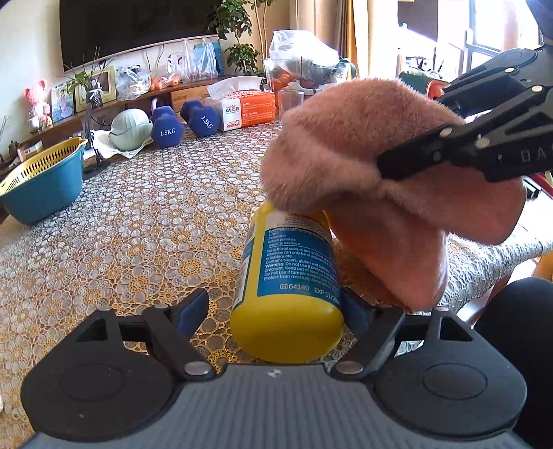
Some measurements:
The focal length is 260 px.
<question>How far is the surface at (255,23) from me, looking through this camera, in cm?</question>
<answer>roughly 139.7 cm</answer>
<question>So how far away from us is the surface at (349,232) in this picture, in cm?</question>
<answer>roughly 17.2 cm</answer>
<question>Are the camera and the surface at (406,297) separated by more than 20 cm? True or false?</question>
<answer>false</answer>
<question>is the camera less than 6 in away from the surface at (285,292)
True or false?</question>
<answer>true</answer>
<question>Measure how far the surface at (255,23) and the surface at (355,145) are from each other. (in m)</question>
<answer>roughly 1.914 m</answer>
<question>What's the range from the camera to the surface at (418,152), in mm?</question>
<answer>roughly 117 mm</answer>
